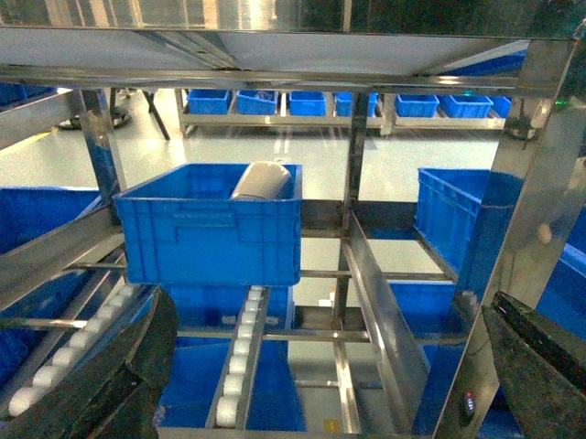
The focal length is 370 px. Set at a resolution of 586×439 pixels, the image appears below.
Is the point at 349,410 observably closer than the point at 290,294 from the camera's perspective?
Yes

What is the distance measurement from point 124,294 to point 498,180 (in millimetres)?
621

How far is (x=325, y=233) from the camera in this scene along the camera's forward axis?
1057mm

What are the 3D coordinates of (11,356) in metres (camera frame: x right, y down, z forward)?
(-0.602, 0.270, 0.759)

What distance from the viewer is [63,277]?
0.815 metres

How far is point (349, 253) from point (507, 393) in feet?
2.749

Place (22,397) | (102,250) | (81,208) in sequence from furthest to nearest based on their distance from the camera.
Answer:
(81,208) → (102,250) → (22,397)

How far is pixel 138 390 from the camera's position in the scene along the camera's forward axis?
8.2 cm

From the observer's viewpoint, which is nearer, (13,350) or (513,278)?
(513,278)

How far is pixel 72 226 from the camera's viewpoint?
33.86 inches

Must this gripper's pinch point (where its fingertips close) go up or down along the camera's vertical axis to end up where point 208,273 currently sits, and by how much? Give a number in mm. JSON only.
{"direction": "down", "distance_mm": 62}

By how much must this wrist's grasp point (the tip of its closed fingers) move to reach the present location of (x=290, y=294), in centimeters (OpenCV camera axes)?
(-4.3, 18.8, 105.1)

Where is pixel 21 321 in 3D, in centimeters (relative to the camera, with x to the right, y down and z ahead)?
(-47.7, 16.3, 62.3)

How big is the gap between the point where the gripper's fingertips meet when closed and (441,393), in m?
0.257

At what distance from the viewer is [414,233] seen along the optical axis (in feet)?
3.386

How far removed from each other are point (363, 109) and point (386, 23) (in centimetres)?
78.0

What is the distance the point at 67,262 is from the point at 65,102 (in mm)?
380

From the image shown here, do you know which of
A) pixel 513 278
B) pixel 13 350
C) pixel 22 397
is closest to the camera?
pixel 513 278

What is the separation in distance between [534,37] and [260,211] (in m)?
0.488

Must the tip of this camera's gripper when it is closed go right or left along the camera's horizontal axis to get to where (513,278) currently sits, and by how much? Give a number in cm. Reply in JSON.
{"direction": "right", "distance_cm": 12.6}

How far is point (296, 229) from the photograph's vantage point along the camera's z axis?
639 mm

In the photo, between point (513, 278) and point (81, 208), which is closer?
point (513, 278)

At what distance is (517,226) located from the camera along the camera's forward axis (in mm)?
215

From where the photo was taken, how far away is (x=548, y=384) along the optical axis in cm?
7.4

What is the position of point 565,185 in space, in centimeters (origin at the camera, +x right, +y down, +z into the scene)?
(14.7, -2.3, 20.4)

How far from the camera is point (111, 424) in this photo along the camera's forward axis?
2.91 inches
